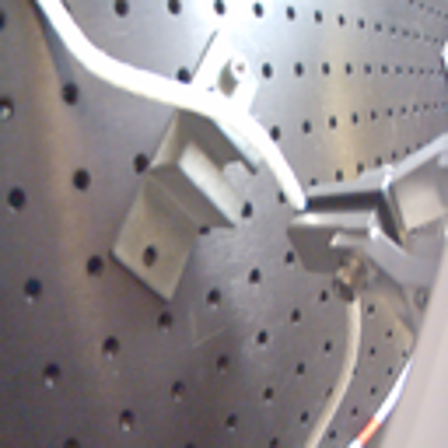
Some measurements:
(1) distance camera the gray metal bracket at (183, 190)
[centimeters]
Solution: 13.2
